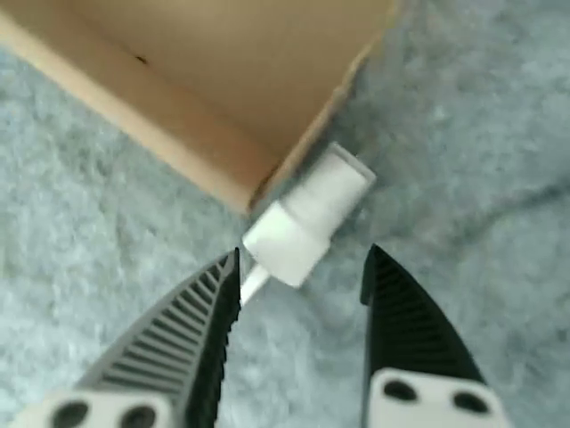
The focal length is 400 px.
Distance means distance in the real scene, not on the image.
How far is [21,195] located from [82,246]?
0.03 metres

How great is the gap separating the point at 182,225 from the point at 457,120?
3.79 inches

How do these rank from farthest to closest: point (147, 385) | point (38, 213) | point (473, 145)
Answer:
point (38, 213)
point (473, 145)
point (147, 385)

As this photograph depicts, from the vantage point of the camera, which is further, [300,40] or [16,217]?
[16,217]

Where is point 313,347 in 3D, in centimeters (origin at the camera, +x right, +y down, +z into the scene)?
(1.0, 4.6, 14.1)

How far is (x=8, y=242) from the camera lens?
15.2 centimetres

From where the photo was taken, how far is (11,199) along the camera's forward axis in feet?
0.49

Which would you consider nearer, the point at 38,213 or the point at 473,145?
the point at 473,145

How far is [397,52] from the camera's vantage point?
0.409 feet

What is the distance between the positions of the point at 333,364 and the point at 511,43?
0.12 meters

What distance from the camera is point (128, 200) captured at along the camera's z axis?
14.1 cm

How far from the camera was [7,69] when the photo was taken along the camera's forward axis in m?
0.14

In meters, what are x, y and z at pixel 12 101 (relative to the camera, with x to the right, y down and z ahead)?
(-0.096, -0.040, 0.142)

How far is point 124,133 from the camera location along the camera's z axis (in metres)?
0.14

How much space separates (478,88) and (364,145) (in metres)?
0.04

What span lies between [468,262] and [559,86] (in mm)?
59

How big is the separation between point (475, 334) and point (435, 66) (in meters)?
0.09

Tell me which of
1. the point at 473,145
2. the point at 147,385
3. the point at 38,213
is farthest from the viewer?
the point at 38,213

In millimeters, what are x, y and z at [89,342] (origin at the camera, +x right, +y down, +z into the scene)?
(-74, 48, 153)

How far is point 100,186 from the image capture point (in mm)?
142

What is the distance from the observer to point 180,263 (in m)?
0.14

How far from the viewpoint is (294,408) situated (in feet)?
0.48

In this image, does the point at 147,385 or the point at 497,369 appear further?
the point at 497,369
